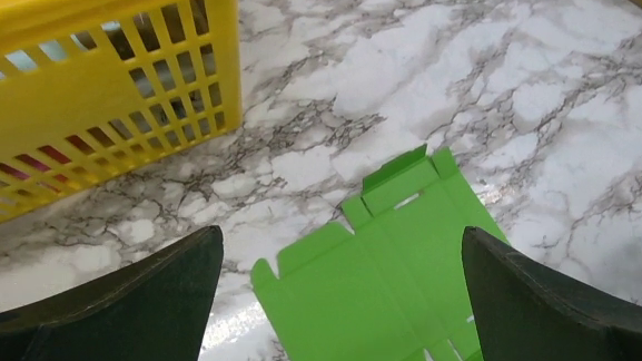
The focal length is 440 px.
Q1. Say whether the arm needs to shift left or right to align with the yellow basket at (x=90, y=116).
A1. left

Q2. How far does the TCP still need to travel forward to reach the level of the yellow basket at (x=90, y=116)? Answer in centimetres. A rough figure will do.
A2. 14

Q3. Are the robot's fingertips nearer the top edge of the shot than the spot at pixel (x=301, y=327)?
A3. yes

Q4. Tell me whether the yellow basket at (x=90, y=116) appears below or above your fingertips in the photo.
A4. above

